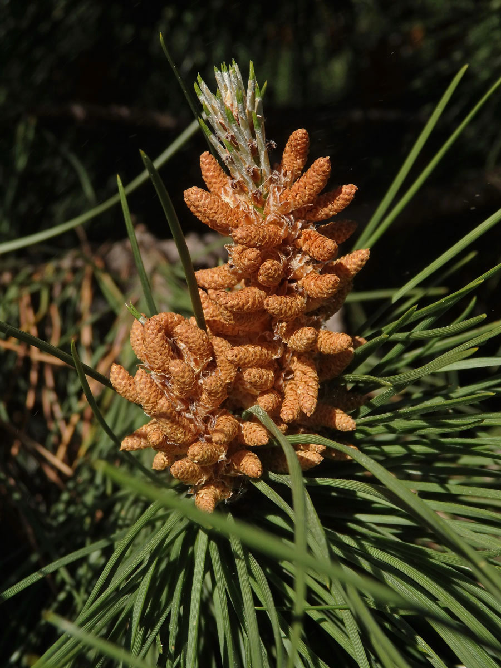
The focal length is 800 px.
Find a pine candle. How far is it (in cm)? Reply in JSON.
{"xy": [247, 312], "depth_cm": 15.6}
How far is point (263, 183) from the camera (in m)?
0.163
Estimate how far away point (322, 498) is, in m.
0.182
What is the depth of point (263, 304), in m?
0.157
